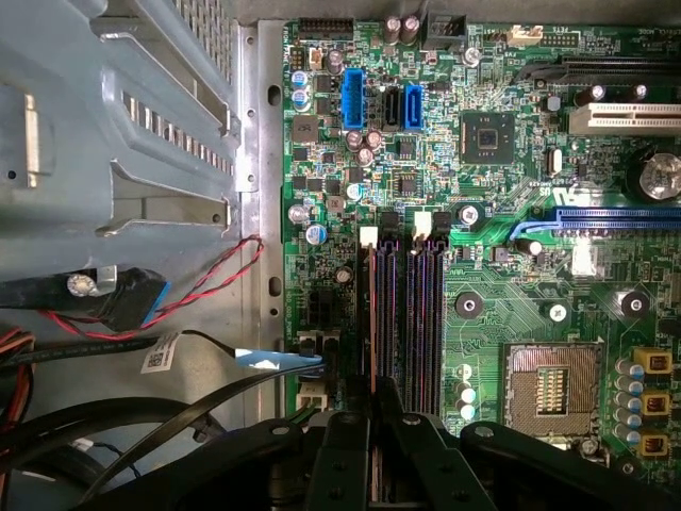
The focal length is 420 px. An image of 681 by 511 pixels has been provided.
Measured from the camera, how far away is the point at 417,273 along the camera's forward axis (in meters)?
0.175

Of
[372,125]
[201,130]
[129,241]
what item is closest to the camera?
[129,241]

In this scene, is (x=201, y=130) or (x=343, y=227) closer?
(x=201, y=130)

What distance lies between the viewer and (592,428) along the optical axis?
187 mm

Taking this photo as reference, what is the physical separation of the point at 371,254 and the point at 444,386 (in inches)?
2.74

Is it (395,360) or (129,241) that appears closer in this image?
(129,241)

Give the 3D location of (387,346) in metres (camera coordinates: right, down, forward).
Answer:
(0.020, 0.037, 0.178)

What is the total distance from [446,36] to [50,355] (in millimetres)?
214

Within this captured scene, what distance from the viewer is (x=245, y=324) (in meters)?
0.191

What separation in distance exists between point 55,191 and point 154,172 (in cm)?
3.7

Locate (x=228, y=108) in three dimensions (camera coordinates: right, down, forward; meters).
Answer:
(-0.043, -0.058, 0.161)

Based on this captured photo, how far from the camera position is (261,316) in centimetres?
19.0

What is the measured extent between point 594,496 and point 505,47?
166 millimetres

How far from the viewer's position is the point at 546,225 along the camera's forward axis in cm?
17.6

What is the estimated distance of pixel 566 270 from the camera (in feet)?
0.599

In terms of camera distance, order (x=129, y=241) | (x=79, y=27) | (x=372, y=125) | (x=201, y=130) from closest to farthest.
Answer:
(x=79, y=27) → (x=129, y=241) → (x=201, y=130) → (x=372, y=125)

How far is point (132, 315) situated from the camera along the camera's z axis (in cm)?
14.7

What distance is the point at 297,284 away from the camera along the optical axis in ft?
0.591

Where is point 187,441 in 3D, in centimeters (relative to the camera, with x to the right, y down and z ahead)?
(-7.1, 8.3, 19.2)

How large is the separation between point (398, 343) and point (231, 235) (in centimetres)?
8.5

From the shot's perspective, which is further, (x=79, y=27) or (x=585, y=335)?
(x=585, y=335)

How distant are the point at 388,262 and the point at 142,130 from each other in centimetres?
10.9

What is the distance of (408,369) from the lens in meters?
0.179
